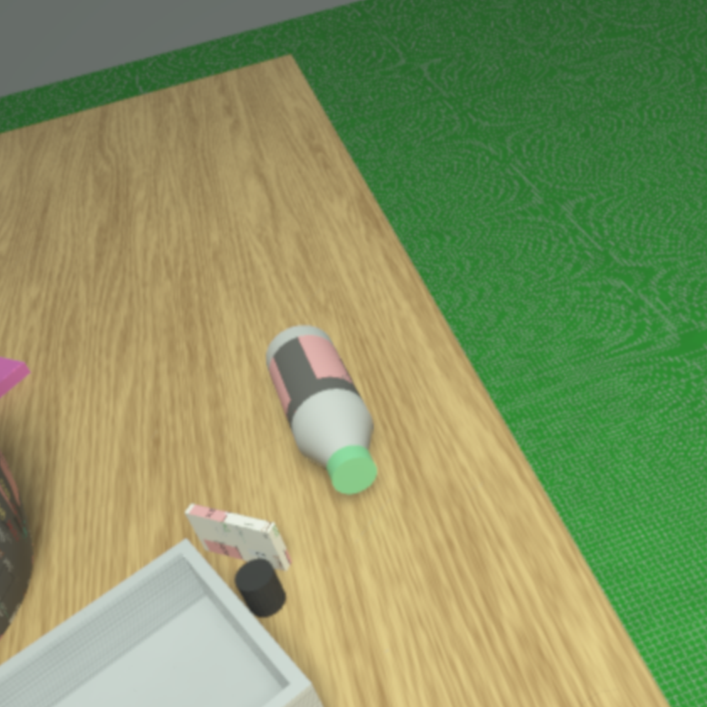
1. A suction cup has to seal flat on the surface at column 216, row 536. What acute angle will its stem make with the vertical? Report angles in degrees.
90 degrees.
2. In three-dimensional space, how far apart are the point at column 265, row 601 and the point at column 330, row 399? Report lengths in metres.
0.139 m.
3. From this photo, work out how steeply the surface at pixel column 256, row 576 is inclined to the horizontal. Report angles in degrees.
1 degree.
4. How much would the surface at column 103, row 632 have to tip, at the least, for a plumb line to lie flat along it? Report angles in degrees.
0 degrees.
